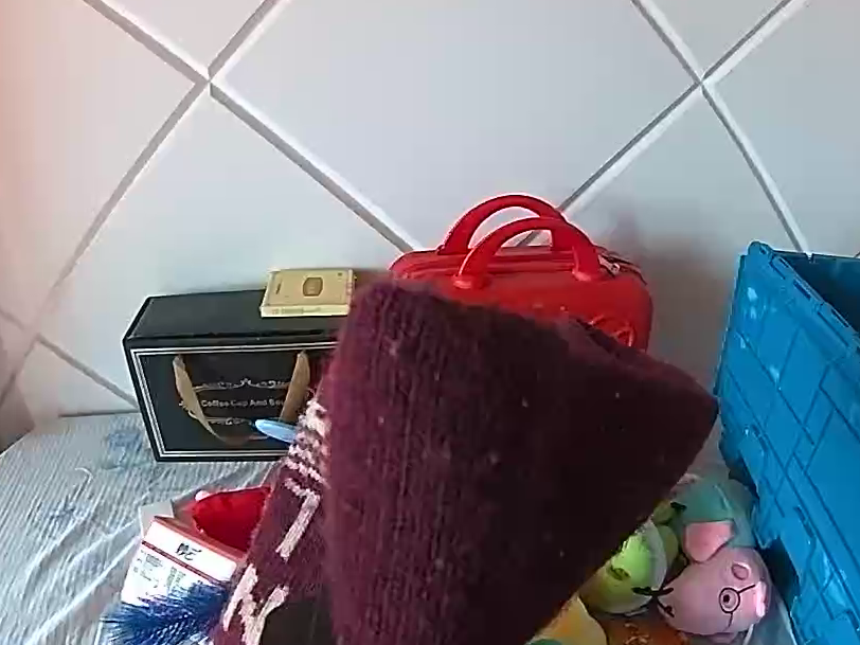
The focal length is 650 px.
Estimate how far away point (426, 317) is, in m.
0.07
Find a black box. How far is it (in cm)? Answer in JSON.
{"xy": [224, 378], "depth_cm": 71.7}
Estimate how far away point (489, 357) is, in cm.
6.7
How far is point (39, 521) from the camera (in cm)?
70.6
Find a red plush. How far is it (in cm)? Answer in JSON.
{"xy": [229, 516], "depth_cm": 60.5}
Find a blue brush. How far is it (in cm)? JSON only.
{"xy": [165, 615], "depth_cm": 52.0}
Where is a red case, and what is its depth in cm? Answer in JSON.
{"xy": [531, 278], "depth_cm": 66.8}
